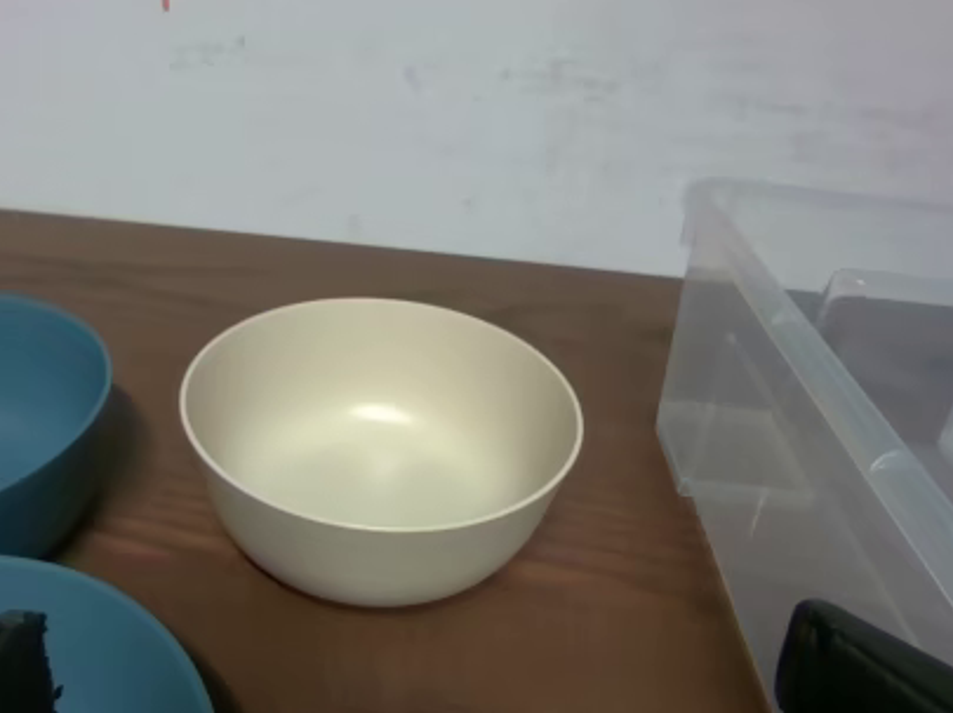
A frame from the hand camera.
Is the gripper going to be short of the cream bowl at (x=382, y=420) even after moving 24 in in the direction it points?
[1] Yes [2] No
2

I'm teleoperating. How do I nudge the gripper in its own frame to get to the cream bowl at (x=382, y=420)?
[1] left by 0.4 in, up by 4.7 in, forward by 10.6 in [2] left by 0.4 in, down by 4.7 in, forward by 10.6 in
2

